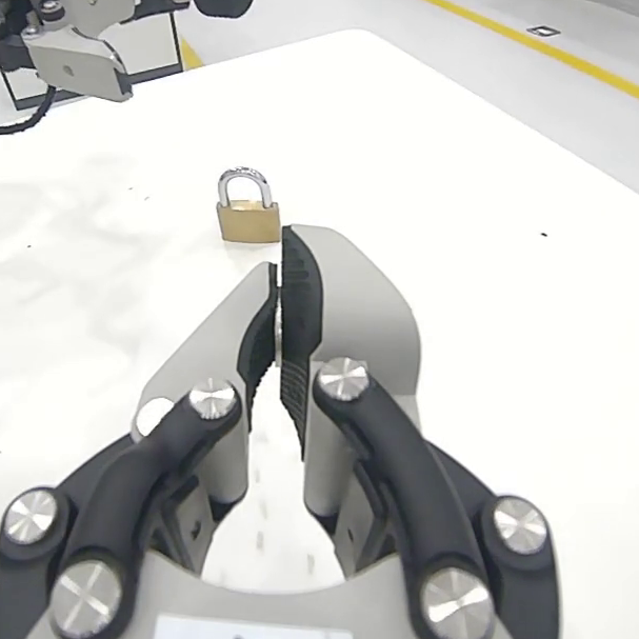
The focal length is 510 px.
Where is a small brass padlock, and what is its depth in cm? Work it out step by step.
Location: (247, 213)
Opposite edges: (216, 205), (278, 205)
Span in pixels = 278 - 216 = 62 px
Physical span: about 4.5 cm
Distance = focal length * physical span / span in pixels = 510 * 4.5 / 62 = 37.0 cm
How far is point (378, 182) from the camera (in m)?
0.411
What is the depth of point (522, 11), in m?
2.518
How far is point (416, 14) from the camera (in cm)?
263.0
